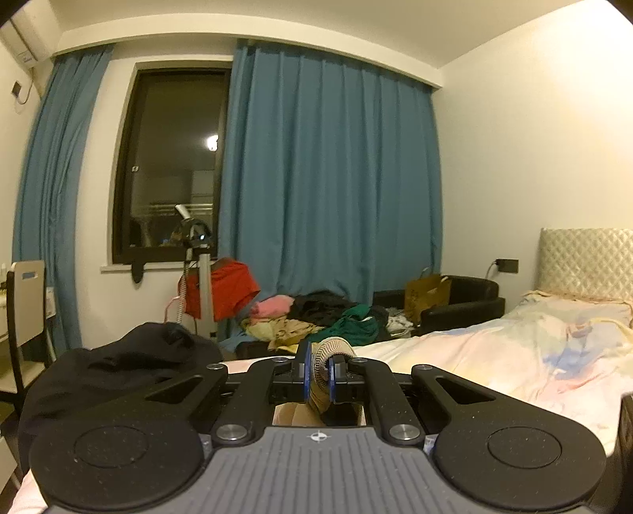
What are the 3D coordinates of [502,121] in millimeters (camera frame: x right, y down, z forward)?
(1243, -1027, 1530)

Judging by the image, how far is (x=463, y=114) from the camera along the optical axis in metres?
1.858

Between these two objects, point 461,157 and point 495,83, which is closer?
point 495,83

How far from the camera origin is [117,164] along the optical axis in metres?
1.562

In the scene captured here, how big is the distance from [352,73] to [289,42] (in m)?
0.554

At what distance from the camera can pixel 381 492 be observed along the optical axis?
42 mm

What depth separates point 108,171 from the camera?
1.525 metres

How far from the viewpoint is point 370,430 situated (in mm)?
61

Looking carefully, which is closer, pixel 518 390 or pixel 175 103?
pixel 518 390

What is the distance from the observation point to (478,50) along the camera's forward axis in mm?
1569

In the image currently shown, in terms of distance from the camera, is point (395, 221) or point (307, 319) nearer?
point (307, 319)

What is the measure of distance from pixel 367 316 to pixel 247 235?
818 millimetres

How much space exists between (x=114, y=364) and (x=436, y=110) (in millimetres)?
2694

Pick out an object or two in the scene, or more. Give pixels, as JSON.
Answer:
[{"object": "dark window", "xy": [174, 170]}, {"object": "shirt", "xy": [330, 350]}]

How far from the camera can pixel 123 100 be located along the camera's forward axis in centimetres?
149.9

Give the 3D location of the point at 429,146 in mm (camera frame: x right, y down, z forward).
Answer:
(887, -1016, 2132)

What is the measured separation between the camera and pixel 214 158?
6.033ft

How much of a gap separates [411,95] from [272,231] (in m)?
1.672
